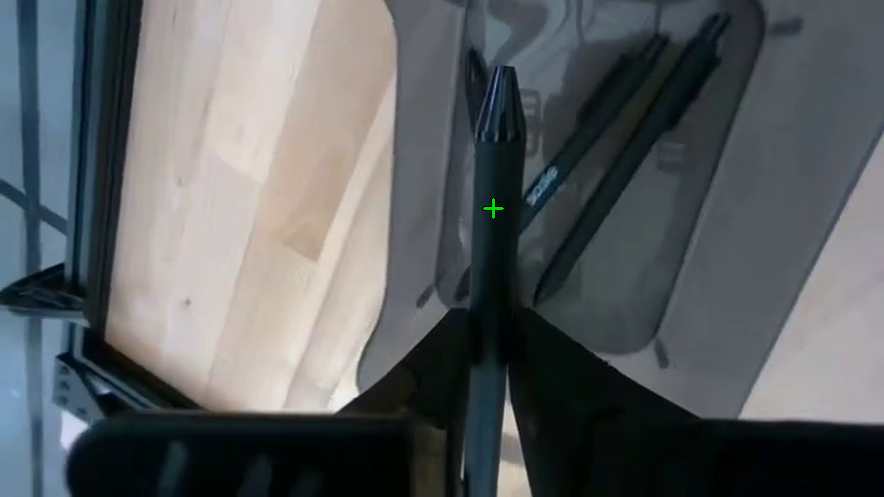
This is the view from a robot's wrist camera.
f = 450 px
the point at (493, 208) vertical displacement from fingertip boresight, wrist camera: up 3.3 cm
